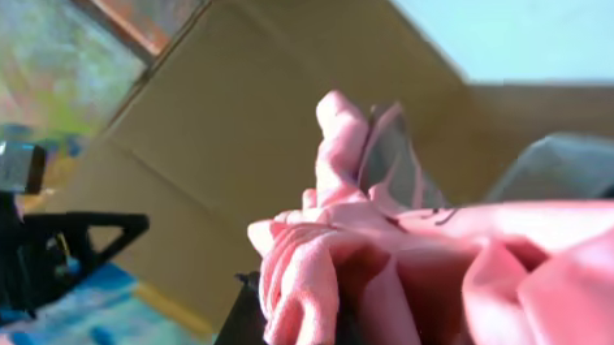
- Which sits further from the lens, the surface at x=24, y=37 or the surface at x=113, y=339?
- the surface at x=113, y=339
- Which sits further from the lens, the surface at x=243, y=20 or the surface at x=247, y=322?
- the surface at x=243, y=20
- Which sits further from the lens, the surface at x=597, y=80 or the surface at x=147, y=21?
- the surface at x=147, y=21
- What is the distance between the surface at x=597, y=80 and the surface at x=161, y=56, measured point to point?
- 77.6 centimetres
- The surface at x=113, y=339 and the surface at x=247, y=322: distance?
- 106.0 centimetres
- Need depth of the surface at x=161, y=56 from the camera.
- 84.2 centimetres
- In the actual world, the surface at x=147, y=21 is how far from the surface at x=24, y=37?
- 23.8 centimetres
